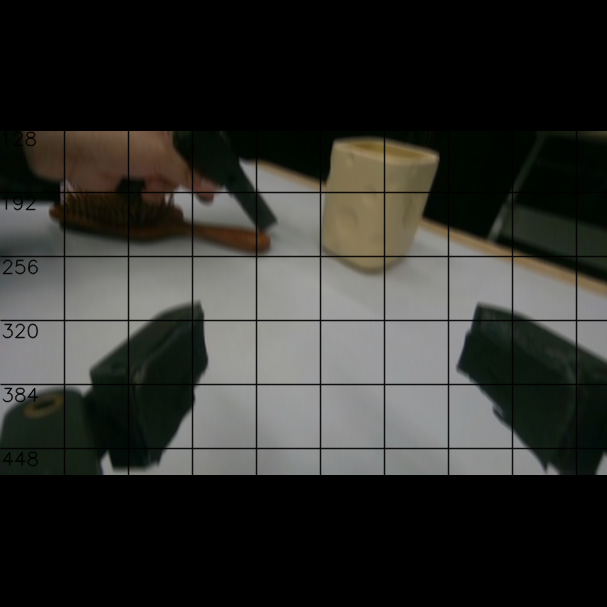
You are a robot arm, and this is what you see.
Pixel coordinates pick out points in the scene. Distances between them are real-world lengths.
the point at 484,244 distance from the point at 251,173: 0.42 meters.
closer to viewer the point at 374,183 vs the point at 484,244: The point at 374,183.
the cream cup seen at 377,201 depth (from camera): 0.27 meters.
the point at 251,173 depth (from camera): 0.58 meters.
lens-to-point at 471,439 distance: 0.18 meters.
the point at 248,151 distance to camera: 1.49 meters.
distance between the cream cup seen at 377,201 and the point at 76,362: 0.26 meters.
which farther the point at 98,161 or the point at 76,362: The point at 98,161.
